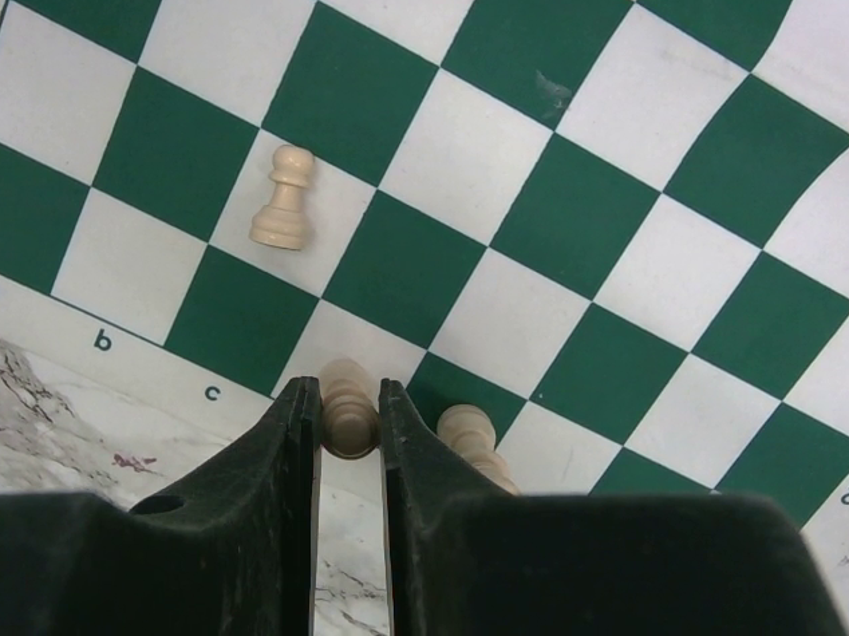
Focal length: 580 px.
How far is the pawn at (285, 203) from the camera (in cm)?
16.2
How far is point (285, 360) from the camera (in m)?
0.18
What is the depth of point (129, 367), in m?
0.18
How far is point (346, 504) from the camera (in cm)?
20.0
